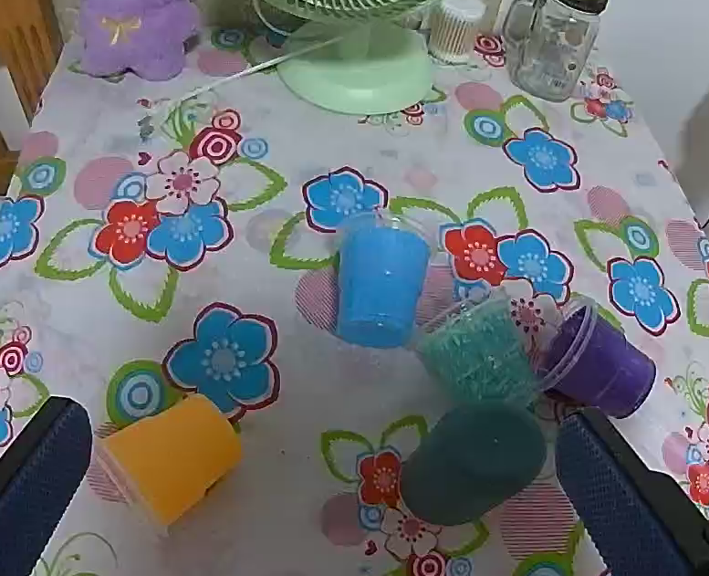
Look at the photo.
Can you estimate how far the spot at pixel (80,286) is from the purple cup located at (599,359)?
39.9 cm
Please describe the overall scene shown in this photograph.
The photograph shows a table covered with a brightly patterned floral cloth, on which several small colourful containers are scattered. Various household items stand towards the far edge of the table. Dark gripper fingers are visible at the lower left and lower right.
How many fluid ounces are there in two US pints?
There are 32 US fluid ounces in two US pints.
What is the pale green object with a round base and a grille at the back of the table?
It is a small electric fan.
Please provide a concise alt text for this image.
Small cups of various colours lie on a floral tablecloth between the dark fingers of a gripper.
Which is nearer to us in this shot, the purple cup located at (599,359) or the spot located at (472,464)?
The spot located at (472,464)
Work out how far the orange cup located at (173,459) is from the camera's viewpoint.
30.9 cm
